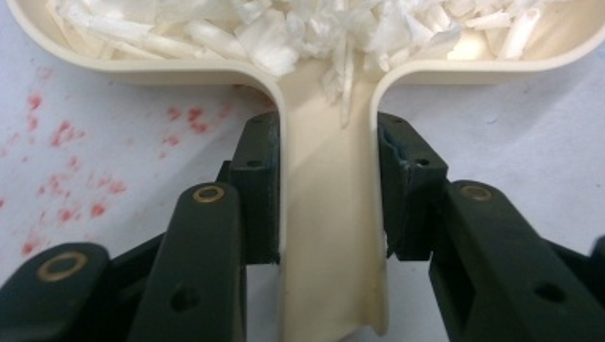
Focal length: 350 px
[request] Tell me the distance from the viewpoint to the shreds near (327,13). Answer in centimeters. Use a full sentence.
[reply] The image puts the shreds near (327,13) at a depth of 9.0 cm.
[request] What depth does the camera see pixel (335,132) at in centimeters? Use a full sentence.
[reply] Pixel (335,132) appears at a camera distance of 9.6 cm.
[request] Does pixel (586,93) or pixel (105,51) sit farther from the camera? Use a full sentence.
[reply] As for pixel (586,93) and pixel (105,51), the farther away is pixel (586,93).
[request] please estimate depth for pixel (174,16)
Answer in centimeters. Use a full sentence.
[reply] Judging by eye, pixel (174,16) is 9.2 cm from the camera.
